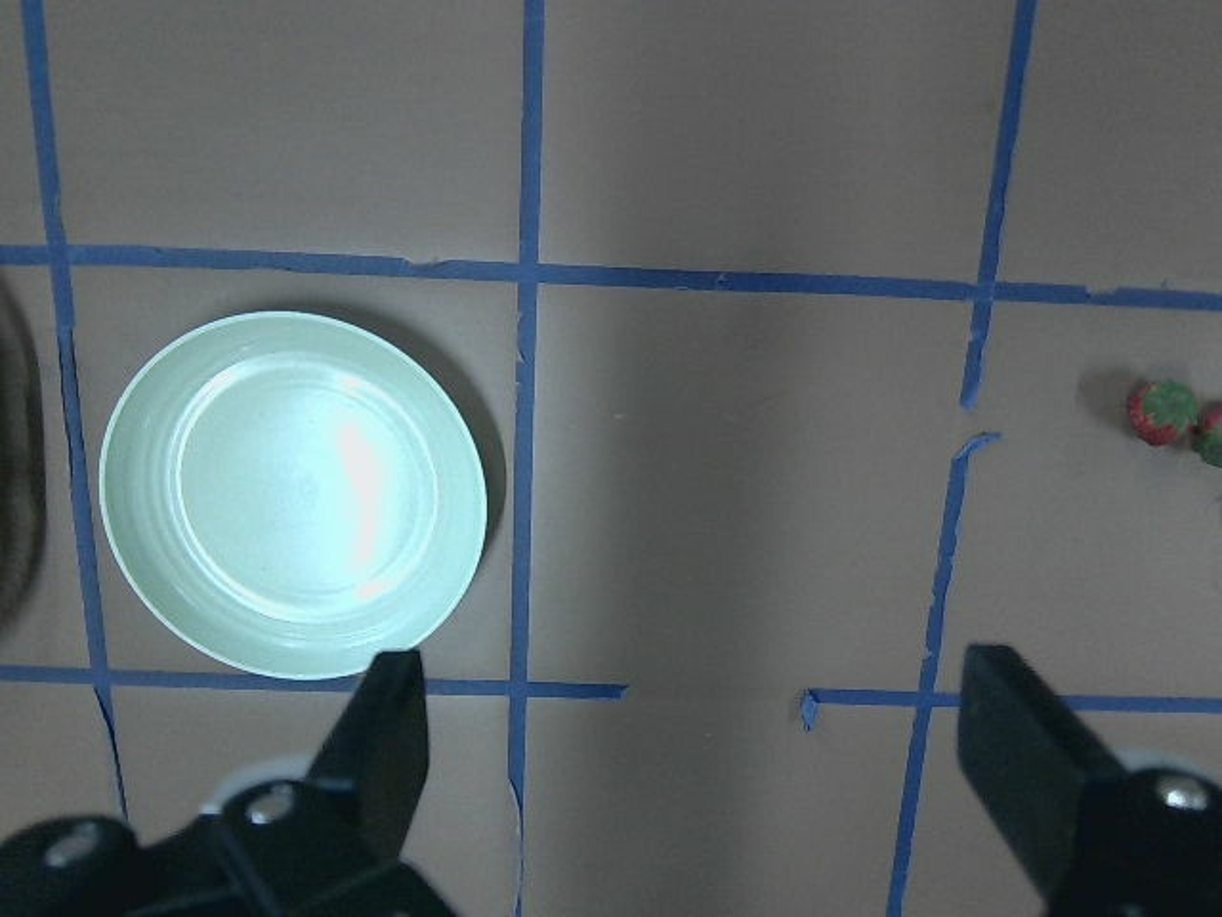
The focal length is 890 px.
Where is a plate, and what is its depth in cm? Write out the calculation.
Position in the image: (294, 497)
Edges: (100, 494), (485, 494)
Size in pixels = 485 - 100 = 385 px
Physical size ~ 19.7 cm
Distance from the camera = focal length * physical size / size in pixels = 890 * 19.7 / 385 = 45.5 cm
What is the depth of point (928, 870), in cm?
55.5
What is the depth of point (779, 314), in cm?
46.6
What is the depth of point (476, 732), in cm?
52.2
